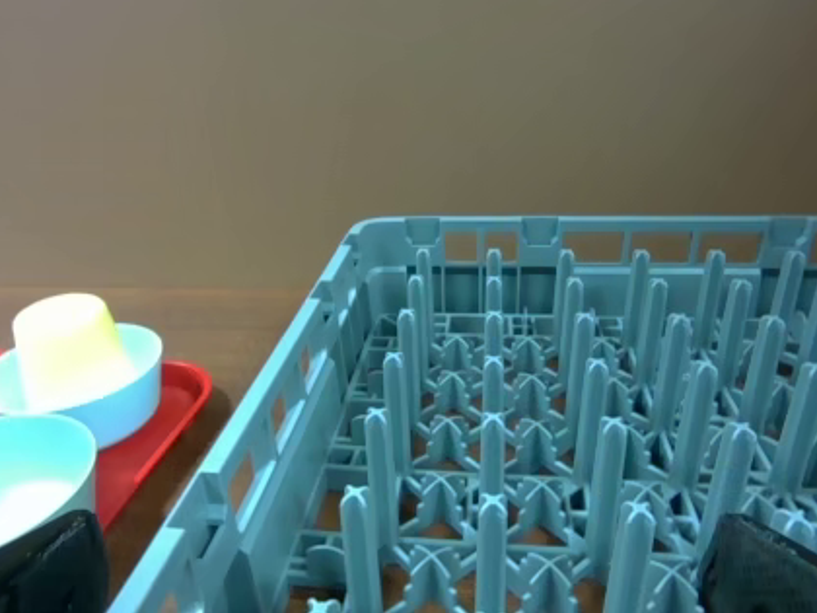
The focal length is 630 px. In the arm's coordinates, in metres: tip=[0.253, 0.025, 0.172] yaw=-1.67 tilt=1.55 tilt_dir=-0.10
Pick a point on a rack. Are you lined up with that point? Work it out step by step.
Rack: pixel (609, 469)
Where the gripper would land if lowered straight down: below the image
Offset right in the image ~ 0.084 m
Offset up in the image ~ 0.149 m
Image right, in the arm's axes = (cos(yaw), sin(yaw)) = (cos(-1.67), sin(-1.67)) = (-0.099, -0.995)
Image up, in the arm's axes = (-sin(yaw), cos(yaw)) = (0.995, -0.099)
Move = offset right * image right + offset up * image up = 0.084 * (-0.099, -0.995) + 0.149 * (0.995, -0.099) = (0.140, -0.098) m
New position = tip + move = (0.253, 0.025) + (0.140, -0.098) = (0.393, -0.073) m
Length of the move = sqrt(0.140**2 + (-0.098)**2) = 0.171 m
Lined up (within 0.02 m)? 0.171 >= 0.02, so no
